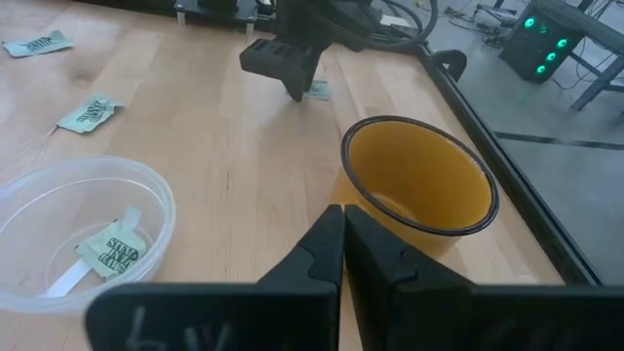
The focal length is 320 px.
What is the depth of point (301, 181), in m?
0.314
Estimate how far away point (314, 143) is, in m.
0.358
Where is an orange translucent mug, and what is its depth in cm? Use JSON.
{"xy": [414, 178], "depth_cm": 27.6}
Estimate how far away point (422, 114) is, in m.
0.450
